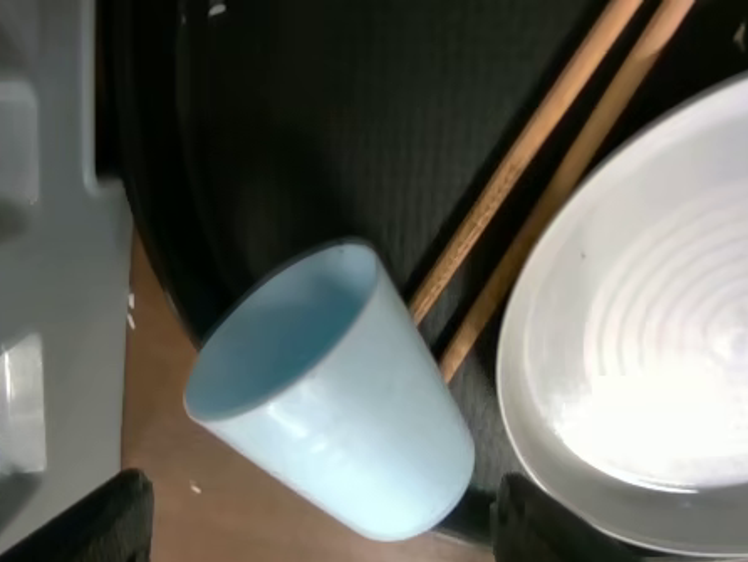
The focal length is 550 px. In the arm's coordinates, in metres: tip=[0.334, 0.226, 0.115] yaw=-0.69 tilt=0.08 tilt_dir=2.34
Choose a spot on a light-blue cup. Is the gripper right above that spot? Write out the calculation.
Light-blue cup: pixel (332, 395)
Where the gripper would land: (334, 359)
Gap right in the image ≈ 0.000 m
Gap up in the image ≈ -0.011 m
Image right, in the arm's axes = (cos(yaw), sin(yaw)) = (cos(-0.69), sin(-0.69)) = (0.771, -0.637)
Image up, in the arm's axes = (-sin(yaw), cos(yaw)) = (0.637, 0.771)
Move = gap right × image right + gap up × image up = 0.000 × (0.771, -0.637) + (-0.011) × (0.637, 0.771) = (-0.007, -0.008) m
Target = tip + move = (0.334, 0.226) + (-0.007, -0.008) = (0.327, 0.218) m
Length of the move = √((-0.007)² + (-0.008)²) = 0.011 m
Lined up (within 0.02 m)? 0.011 < 0.02, so yes
